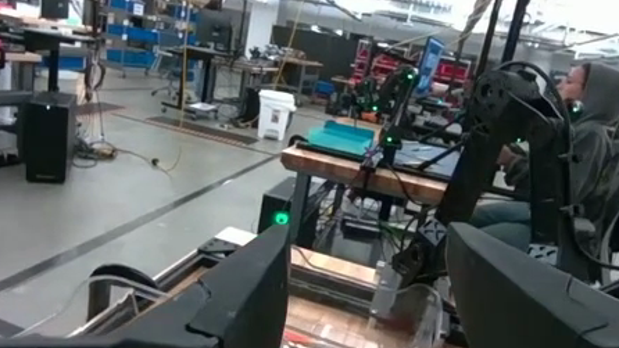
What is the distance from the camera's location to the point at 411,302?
0.70 m

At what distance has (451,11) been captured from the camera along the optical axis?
5.25 meters

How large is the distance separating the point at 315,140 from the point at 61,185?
2297mm

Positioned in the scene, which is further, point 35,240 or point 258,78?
point 258,78

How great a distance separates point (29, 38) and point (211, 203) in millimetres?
1982

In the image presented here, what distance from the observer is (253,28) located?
228.23 inches

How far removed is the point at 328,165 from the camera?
1.83 m

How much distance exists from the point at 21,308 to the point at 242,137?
3.80 meters

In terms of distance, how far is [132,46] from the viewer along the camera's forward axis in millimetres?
5878

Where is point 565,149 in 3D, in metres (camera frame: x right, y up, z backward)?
(0.311, 0.030, -0.527)

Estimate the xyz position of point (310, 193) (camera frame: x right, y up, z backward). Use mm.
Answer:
(7, -90, -2107)

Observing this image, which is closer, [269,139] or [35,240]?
[35,240]

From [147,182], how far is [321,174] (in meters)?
2.31

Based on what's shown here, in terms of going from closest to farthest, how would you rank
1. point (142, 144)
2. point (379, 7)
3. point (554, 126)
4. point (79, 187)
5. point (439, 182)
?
point (554, 126)
point (439, 182)
point (79, 187)
point (142, 144)
point (379, 7)

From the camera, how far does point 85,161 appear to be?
3944mm

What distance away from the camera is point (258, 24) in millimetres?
5776

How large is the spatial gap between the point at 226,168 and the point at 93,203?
147.0cm

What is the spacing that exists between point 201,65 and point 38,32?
2334 mm

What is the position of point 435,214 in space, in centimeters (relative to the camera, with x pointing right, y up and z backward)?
(19.6, -6.2, -69.1)

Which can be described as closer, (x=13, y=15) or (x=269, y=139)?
(x=13, y=15)

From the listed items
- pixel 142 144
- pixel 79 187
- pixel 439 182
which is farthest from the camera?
pixel 142 144

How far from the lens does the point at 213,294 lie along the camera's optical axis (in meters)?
0.07

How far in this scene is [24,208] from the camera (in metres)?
2.90
